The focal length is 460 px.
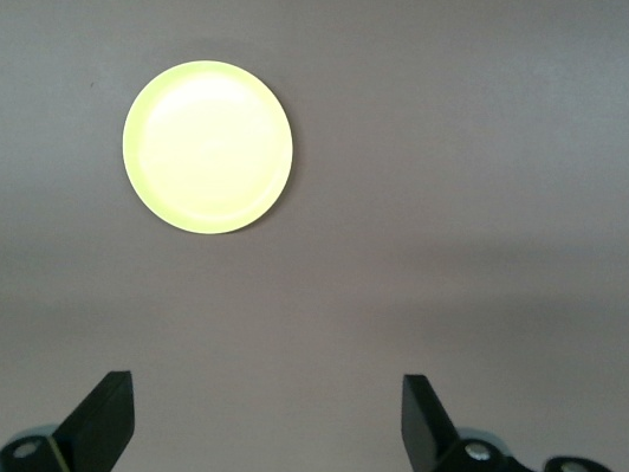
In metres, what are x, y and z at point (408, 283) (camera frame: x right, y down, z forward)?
(0.107, 0.054, 0.526)

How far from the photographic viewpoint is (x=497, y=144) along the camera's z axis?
1.638 feet

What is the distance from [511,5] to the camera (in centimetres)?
47.4

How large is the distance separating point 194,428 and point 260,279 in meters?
0.206

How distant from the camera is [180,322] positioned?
53.6 cm

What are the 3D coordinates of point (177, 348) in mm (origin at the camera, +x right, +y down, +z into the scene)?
(-162, 133, 542)

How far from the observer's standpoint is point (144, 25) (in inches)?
18.85

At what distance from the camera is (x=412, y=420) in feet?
0.453

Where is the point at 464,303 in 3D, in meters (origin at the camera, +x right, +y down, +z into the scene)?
(0.171, 0.077, 0.530)

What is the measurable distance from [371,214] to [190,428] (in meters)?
0.339

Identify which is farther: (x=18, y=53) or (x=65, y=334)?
(x=65, y=334)

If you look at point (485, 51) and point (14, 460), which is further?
point (485, 51)

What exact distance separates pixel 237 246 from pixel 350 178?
150 millimetres

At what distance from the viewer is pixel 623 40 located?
48.0 centimetres

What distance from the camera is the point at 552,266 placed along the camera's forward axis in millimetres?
522

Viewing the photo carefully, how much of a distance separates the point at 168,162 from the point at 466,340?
39.5 centimetres

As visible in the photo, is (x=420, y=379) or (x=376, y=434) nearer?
(x=420, y=379)

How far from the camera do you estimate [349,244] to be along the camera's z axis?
51.9cm

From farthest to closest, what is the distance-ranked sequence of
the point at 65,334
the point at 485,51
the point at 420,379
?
the point at 65,334 → the point at 485,51 → the point at 420,379

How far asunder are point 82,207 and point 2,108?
140 mm

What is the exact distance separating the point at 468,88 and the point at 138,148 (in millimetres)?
365

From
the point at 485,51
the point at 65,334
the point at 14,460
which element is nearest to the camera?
the point at 14,460

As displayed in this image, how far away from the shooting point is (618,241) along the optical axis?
51.7 cm
